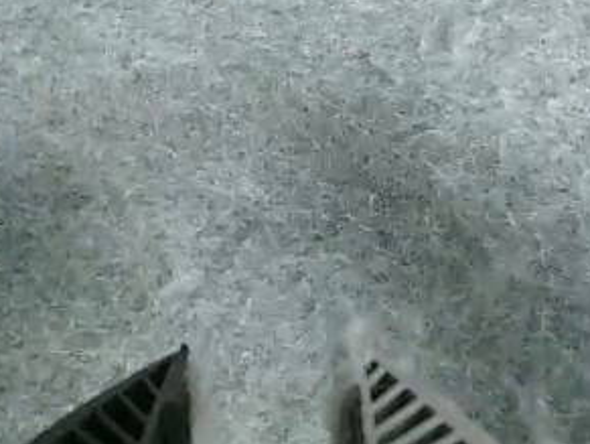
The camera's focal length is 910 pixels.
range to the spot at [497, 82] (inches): 10.7
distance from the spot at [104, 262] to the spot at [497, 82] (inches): 4.9
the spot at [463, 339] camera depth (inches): 9.5
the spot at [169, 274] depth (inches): 9.6
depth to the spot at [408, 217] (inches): 10.0
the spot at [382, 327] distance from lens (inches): 9.5
